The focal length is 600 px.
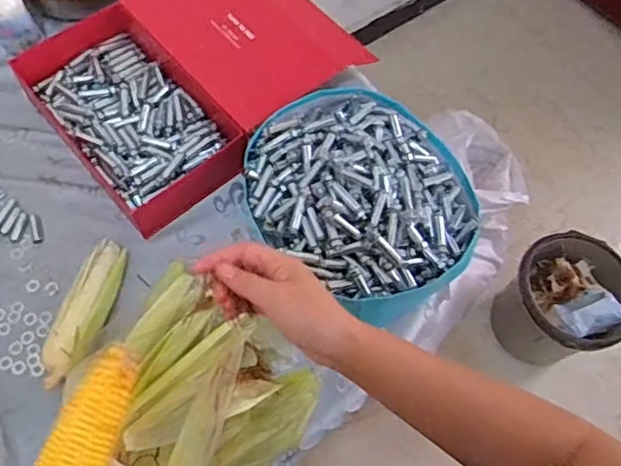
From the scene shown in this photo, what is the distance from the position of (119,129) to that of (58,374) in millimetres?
340

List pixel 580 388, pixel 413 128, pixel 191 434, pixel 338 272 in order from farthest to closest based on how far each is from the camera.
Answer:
pixel 580 388
pixel 413 128
pixel 338 272
pixel 191 434

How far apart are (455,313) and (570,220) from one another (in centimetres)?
62.2

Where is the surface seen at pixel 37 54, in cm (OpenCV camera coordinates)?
(-37.5, -24.4, 81.8)

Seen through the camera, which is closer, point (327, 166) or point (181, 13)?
point (327, 166)

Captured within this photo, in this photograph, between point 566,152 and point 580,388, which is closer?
point 580,388

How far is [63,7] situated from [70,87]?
166 mm

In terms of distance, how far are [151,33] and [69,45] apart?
115 mm

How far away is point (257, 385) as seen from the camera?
2.178ft

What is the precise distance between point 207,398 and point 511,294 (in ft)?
3.439

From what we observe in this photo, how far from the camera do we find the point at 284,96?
0.816m

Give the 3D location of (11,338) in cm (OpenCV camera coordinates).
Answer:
(-36.6, 12.9, 72.7)

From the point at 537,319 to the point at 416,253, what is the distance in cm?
75.7

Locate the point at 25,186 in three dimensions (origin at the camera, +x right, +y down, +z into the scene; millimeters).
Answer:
(-386, -63, 805)

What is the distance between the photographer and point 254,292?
1.478 feet

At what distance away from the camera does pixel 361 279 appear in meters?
0.694

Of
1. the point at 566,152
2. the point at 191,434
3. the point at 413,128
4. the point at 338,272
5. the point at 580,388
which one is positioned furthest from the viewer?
the point at 566,152

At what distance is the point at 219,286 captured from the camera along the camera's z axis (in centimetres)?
46.8

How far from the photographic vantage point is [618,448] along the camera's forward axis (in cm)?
39.9

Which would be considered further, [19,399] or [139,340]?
[19,399]

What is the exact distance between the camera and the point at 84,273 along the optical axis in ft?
2.358

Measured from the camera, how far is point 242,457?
0.594 metres

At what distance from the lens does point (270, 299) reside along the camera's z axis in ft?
1.456
